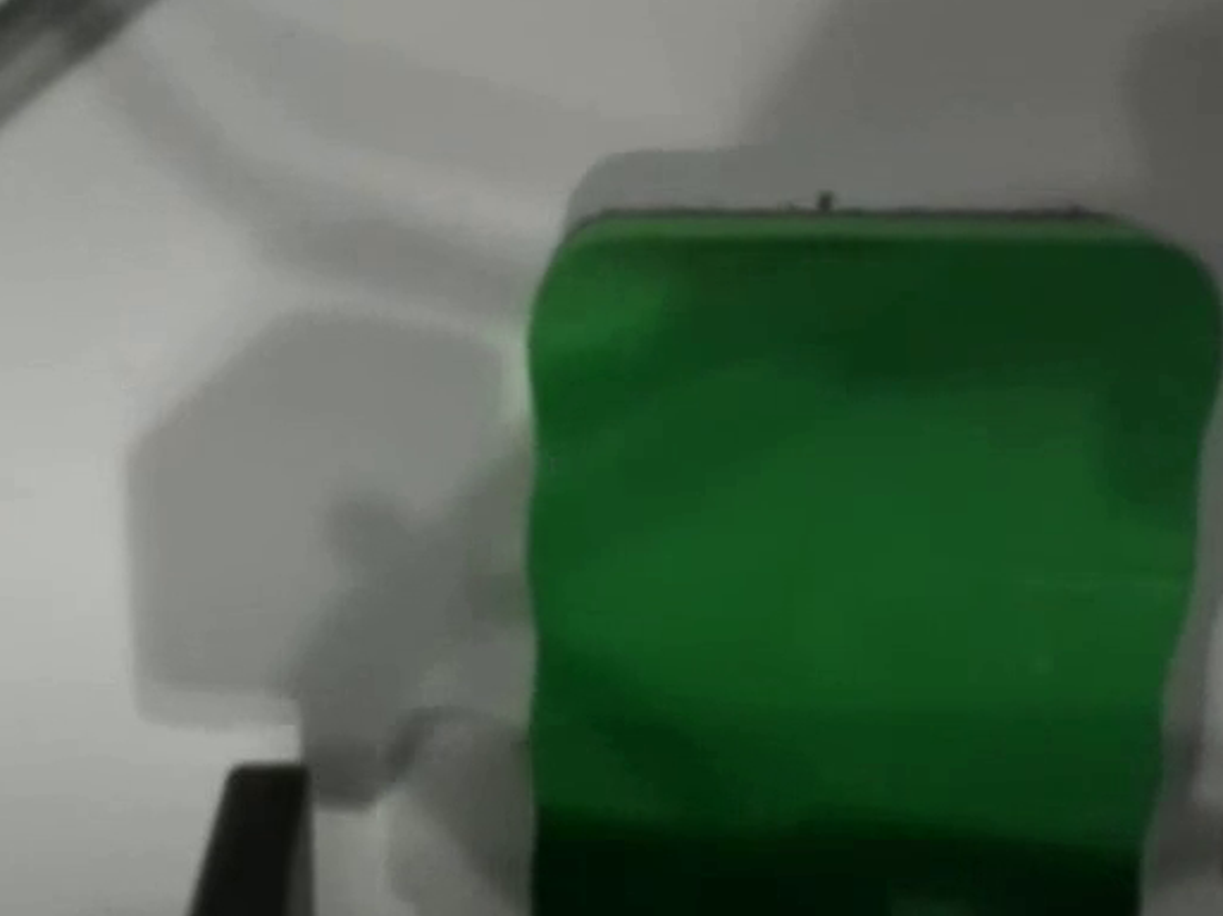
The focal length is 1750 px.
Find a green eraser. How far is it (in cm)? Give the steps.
Location: (873, 406)
Endpoints: (533, 717), (1165, 724)
Span in pixels = √((1165 − 533)² + (724 − 717)²) = 632 px
Physical span ≈ 5.3 cm
Depth = focal length × physical span / span in pixels = 1750 × 5.3 / 632 = 14.7 cm
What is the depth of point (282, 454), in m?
0.170
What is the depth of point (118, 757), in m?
0.183
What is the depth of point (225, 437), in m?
0.170
